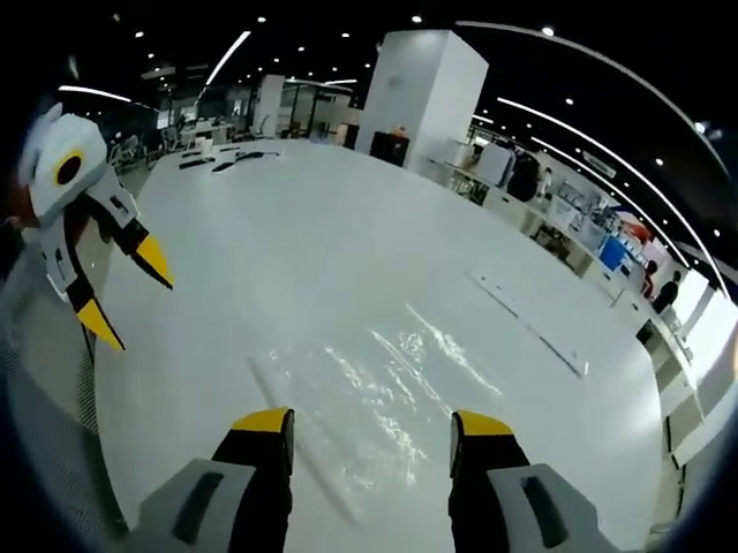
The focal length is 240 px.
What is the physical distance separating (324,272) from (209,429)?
0.255m

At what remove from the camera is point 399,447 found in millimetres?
185

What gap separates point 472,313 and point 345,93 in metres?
6.753

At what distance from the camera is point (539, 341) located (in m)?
0.350

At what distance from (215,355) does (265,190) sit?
491mm

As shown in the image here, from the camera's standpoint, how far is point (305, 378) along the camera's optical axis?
217mm

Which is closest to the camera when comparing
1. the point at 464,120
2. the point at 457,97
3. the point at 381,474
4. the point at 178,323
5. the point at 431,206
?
the point at 381,474

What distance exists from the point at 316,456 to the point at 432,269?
360mm

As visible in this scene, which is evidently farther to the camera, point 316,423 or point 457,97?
point 457,97

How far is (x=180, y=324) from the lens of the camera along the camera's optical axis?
0.214 meters

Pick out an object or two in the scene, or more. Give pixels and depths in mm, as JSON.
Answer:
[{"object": "white pillar", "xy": [421, 92], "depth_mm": 1921}, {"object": "bag", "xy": [381, 398], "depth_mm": 221}, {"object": "thin flat strip", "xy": [531, 323], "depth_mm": 386}]

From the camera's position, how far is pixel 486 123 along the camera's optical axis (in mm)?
4569

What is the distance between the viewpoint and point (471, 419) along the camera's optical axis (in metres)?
0.088

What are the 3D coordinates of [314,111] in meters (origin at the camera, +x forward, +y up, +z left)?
(4.833, 4.776, 1.427)

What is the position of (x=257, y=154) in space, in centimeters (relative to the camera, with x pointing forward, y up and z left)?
(83.5, 60.5, 47.8)

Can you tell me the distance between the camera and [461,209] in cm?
85.4

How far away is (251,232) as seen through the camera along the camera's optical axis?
0.385m
